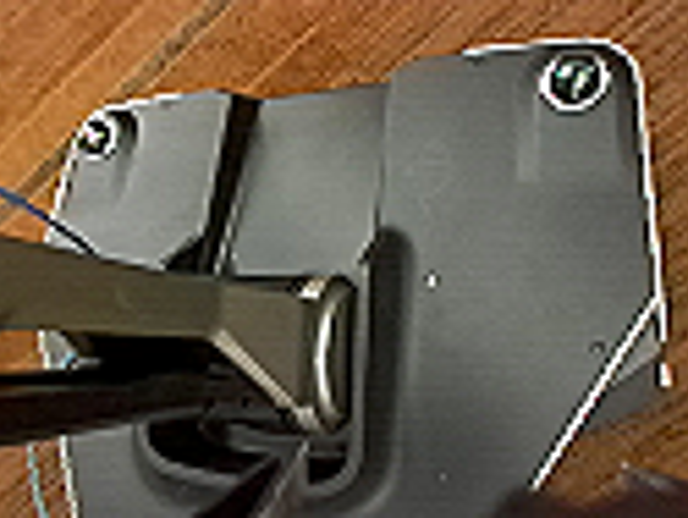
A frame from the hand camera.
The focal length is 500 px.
camera range to the spot at pixel <685, 493> (inches) ... 3
range to the spot at pixel <525, 388> (inches) ... 15
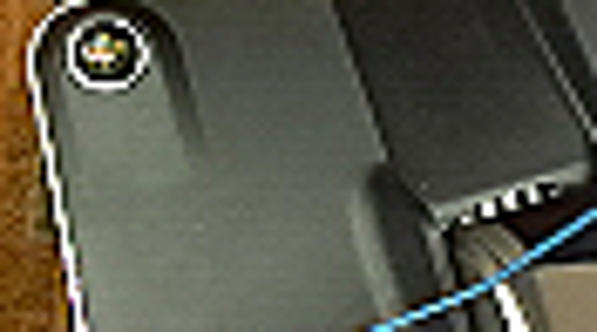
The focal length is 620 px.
camera range to the spot at pixel <186, 179> (inches) ... 17
range to the spot at pixel <315, 145> (inches) ... 17
